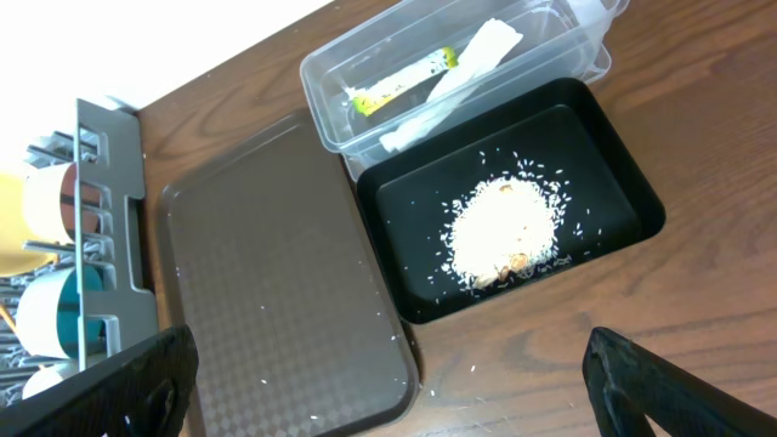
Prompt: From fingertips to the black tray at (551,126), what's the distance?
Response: Looks like 417 mm.

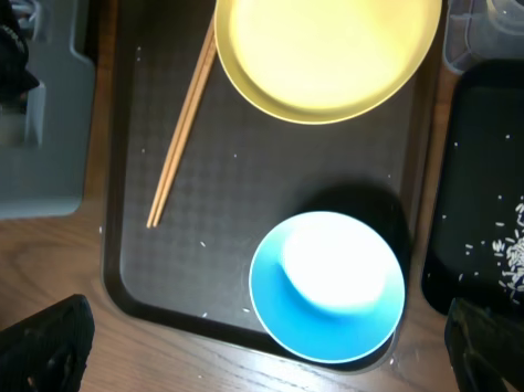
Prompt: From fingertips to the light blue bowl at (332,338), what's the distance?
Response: Looks like 230 mm.

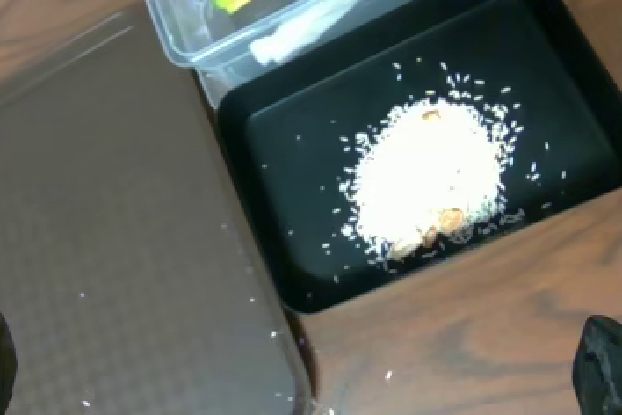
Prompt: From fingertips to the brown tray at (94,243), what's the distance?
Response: Looks like 446 mm.

